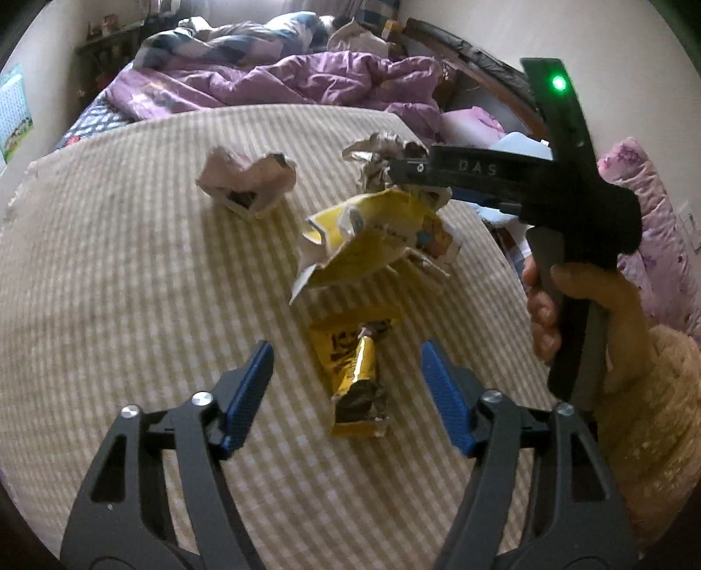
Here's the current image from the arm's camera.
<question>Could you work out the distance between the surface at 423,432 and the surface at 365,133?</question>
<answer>A string stretched from the surface at 423,432 to the surface at 365,133 would measure 0.300 m.</answer>
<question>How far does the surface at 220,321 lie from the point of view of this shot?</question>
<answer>From the lens, the surface at 220,321 is about 0.140 m away.</answer>
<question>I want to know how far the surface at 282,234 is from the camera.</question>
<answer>Seen from the camera, the surface at 282,234 lies at a depth of 0.181 m.</answer>
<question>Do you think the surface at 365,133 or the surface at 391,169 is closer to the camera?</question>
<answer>Depth-wise, of the surface at 365,133 and the surface at 391,169, the nearer is the surface at 391,169.</answer>
